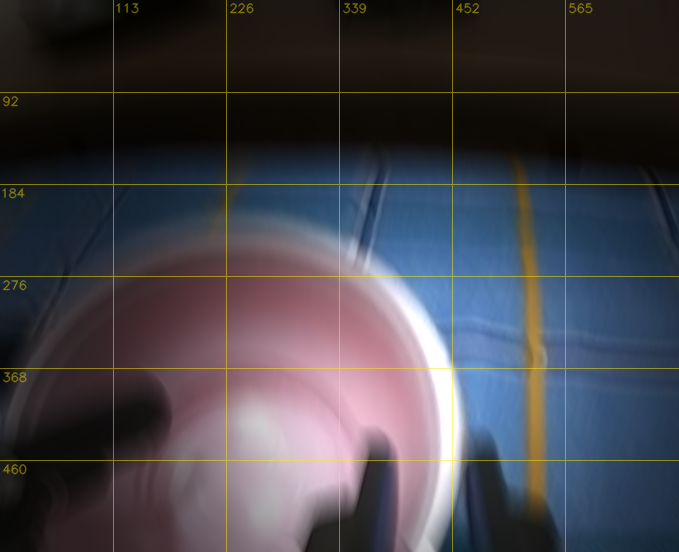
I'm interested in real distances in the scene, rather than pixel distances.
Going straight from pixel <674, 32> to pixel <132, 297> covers 438 millimetres.
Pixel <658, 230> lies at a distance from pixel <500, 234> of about 88 millimetres.
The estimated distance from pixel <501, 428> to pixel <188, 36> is 367 millimetres.
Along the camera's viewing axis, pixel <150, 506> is 154 millimetres out.
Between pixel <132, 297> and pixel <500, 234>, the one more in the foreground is pixel <132, 297>.
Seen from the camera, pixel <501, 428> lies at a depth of 184 millimetres.
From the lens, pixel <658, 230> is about 250 millimetres away.
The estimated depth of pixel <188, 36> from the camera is 391 millimetres.
